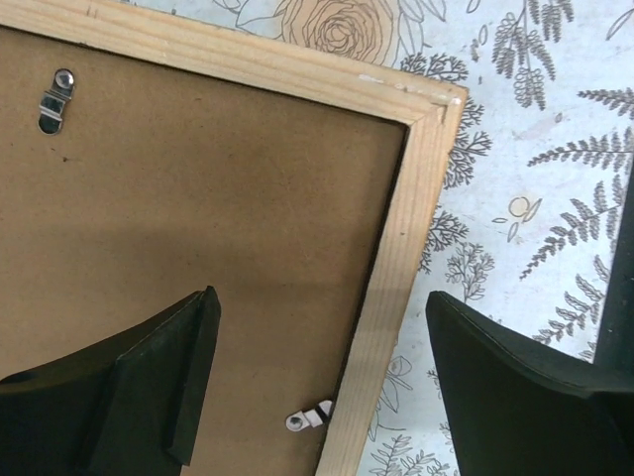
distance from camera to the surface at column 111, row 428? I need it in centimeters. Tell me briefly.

About 7.6 cm.

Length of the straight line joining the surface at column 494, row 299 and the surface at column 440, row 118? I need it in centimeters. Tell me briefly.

approx 7.6 cm

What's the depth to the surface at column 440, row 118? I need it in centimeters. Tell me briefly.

Around 13.1 cm.

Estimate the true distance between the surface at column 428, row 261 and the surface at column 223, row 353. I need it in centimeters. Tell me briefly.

It's about 8.7 cm.

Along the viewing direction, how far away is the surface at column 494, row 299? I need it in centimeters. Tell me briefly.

It's 16.4 cm away.

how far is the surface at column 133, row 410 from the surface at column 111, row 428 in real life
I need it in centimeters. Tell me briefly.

Approximately 0.9 cm.

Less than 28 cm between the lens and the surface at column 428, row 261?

yes

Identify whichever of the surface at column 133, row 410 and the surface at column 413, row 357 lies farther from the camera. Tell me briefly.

The surface at column 413, row 357 is deeper.

